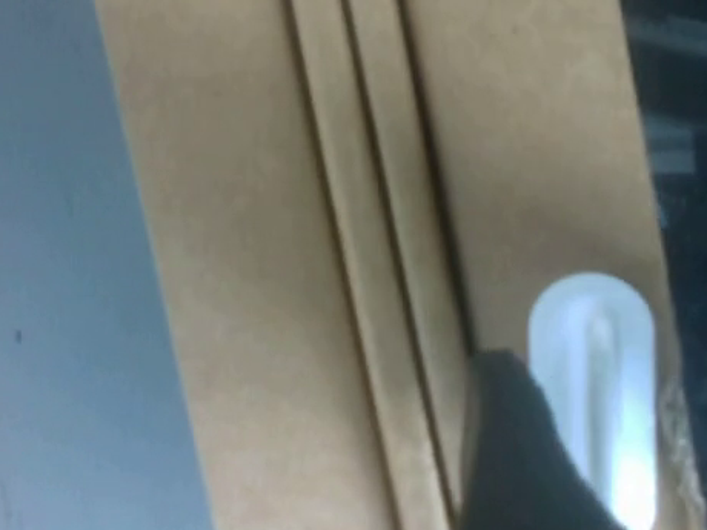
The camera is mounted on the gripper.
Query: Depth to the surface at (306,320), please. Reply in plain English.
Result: The image puts the surface at (306,320) at a depth of 128 mm.
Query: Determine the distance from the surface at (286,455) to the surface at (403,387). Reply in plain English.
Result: The vector from the surface at (286,455) to the surface at (403,387) has a length of 19 mm.
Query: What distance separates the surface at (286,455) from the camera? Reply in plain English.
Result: The surface at (286,455) appears at a camera distance of 131 mm.
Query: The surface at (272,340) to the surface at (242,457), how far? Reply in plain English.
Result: The real-world distance between the surface at (272,340) and the surface at (242,457) is approximately 18 mm.
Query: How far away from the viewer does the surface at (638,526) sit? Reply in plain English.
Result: The surface at (638,526) lies at roughly 131 mm from the camera.
